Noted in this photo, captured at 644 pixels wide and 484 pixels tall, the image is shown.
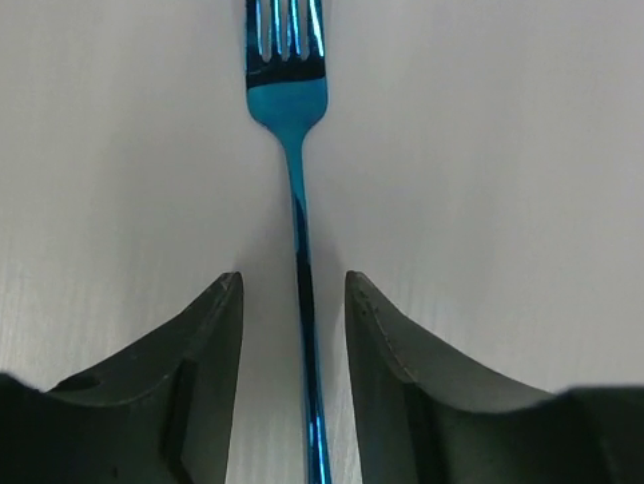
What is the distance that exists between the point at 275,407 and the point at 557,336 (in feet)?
0.30

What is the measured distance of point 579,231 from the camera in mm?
169

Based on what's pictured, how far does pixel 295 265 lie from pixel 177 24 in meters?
0.08

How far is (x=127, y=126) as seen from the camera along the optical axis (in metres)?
0.14

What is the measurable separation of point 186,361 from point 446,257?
99mm

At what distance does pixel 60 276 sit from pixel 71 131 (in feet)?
0.13

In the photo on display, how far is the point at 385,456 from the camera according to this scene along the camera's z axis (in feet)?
0.27

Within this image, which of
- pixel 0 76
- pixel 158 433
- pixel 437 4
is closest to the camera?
pixel 158 433

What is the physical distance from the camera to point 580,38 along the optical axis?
6.52 inches

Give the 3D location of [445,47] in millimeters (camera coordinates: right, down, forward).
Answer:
(37, -59, 158)

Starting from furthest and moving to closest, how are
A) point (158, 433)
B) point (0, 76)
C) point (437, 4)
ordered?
point (437, 4), point (0, 76), point (158, 433)

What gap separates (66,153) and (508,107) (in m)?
0.13

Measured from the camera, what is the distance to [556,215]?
0.17 meters

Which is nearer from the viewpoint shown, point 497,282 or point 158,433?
point 158,433

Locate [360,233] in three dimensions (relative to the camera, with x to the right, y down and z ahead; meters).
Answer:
(0.011, -0.003, 0.156)

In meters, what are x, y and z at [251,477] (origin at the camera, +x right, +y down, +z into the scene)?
(-0.021, 0.069, 0.154)

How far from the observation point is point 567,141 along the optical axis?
6.56 inches

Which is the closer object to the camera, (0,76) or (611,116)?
(0,76)

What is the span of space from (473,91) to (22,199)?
135 millimetres

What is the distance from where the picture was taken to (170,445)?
6.7 cm

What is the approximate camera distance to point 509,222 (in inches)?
6.47

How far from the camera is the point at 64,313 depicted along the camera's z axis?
0.465 feet
